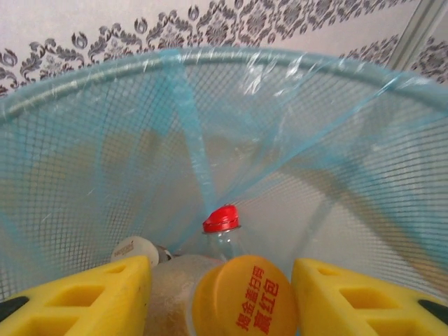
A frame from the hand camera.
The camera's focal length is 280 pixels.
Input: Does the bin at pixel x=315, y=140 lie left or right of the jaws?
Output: Right
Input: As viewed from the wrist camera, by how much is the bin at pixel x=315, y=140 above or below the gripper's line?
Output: Up: 15 mm
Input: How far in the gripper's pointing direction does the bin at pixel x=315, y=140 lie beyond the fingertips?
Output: 90 mm
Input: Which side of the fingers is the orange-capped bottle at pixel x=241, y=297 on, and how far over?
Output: Right: 5 mm
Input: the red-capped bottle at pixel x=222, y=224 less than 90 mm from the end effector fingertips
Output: No
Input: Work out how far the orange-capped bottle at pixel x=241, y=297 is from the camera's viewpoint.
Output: 75 mm
